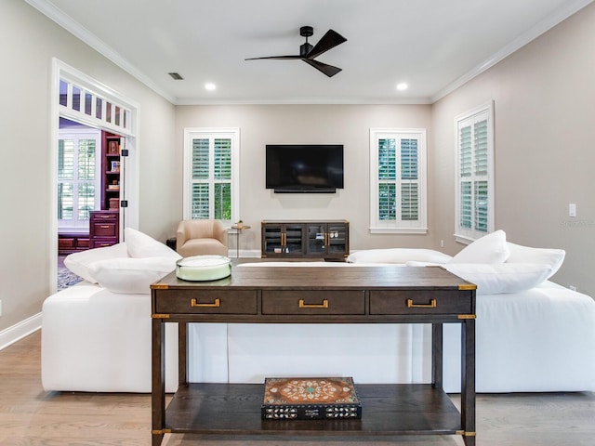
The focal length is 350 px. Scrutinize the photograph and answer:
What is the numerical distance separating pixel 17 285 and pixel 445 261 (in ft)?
11.7

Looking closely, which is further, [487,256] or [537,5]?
[537,5]

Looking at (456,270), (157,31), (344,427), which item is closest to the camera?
(344,427)

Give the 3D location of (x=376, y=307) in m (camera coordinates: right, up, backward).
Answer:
(0.34, -0.36, -1.52)

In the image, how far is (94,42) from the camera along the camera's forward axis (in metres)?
3.88

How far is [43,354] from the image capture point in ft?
6.56

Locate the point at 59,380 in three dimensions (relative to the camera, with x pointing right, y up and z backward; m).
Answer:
(-1.37, -0.91, -2.02)

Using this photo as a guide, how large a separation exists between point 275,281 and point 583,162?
10.3ft

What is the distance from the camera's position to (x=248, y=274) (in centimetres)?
176

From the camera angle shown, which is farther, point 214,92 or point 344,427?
point 214,92

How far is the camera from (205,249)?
539 centimetres

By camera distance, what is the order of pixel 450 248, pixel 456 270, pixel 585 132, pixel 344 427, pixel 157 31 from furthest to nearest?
1. pixel 450 248
2. pixel 157 31
3. pixel 585 132
4. pixel 456 270
5. pixel 344 427

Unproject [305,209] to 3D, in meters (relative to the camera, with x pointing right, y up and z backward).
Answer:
(0.14, 0.25, -6.43)

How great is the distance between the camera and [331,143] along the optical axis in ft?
20.9

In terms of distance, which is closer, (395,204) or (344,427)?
(344,427)

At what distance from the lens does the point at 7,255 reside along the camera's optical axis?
9.39 feet

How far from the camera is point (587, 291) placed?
309 cm

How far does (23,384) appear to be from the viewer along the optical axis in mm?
2219

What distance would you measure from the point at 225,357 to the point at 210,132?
5.14 m

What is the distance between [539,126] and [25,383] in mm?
4896

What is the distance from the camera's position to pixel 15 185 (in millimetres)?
2932

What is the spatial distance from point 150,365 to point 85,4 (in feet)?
10.7

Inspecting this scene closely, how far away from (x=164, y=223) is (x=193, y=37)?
10.3ft
